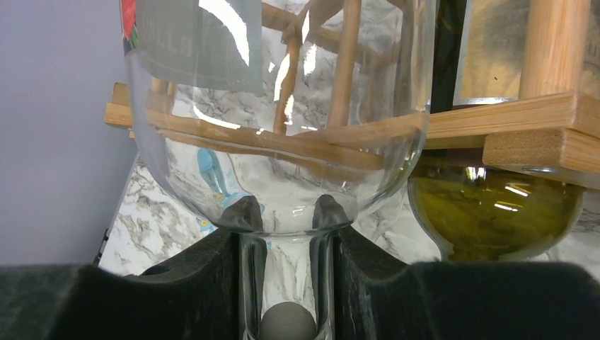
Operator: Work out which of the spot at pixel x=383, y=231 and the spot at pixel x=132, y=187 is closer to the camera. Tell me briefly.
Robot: That would be the spot at pixel x=383, y=231.
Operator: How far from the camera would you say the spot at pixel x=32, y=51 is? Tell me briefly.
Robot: About 336 millimeters from the camera.
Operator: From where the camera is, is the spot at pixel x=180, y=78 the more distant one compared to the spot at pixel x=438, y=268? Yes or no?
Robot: Yes.
